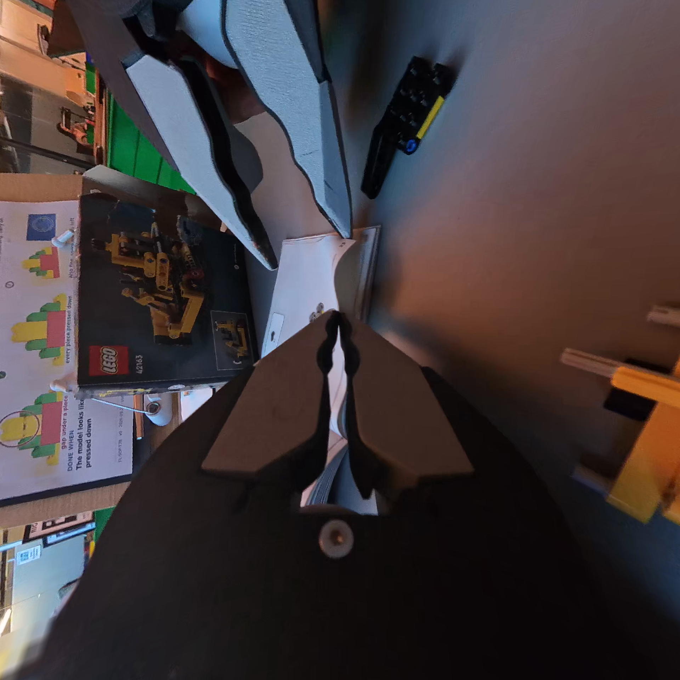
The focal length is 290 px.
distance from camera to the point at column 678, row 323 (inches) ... 2.7
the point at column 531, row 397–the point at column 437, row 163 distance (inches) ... 4.1
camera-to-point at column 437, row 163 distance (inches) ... 4.9
